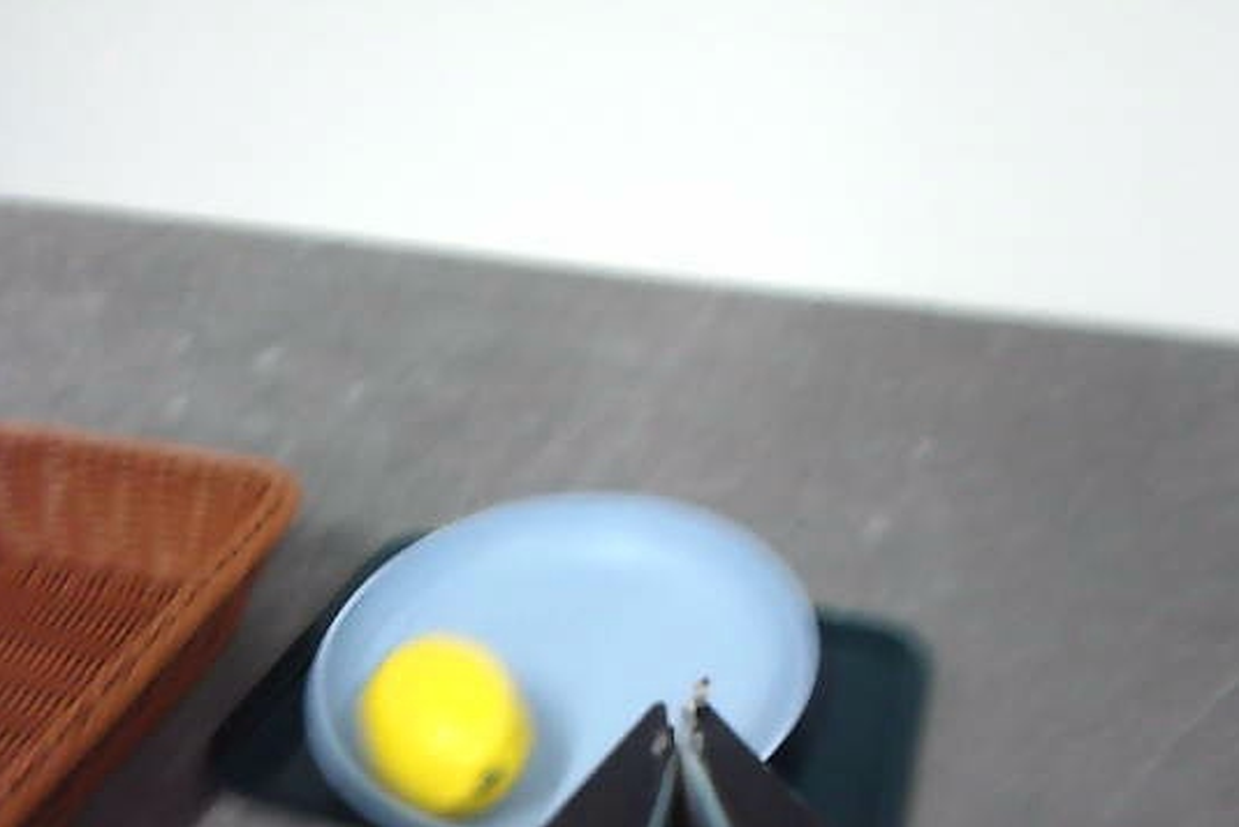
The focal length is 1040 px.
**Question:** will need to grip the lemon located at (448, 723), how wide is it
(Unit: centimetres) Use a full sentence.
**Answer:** The real-world width of the lemon located at (448, 723) is close to 6.5 cm.

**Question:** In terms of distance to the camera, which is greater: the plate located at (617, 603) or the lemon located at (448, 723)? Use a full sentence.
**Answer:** Of the two, the plate located at (617, 603) and the lemon located at (448, 723), the farther is the plate.

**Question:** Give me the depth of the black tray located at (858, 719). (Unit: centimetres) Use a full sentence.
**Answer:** From the viewpoint of this photo, the black tray located at (858, 719) is 42.2 cm away.

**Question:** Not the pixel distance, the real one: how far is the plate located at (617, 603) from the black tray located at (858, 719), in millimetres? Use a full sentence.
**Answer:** The direct distance between the plate located at (617, 603) and the black tray located at (858, 719) works out to 119 mm.

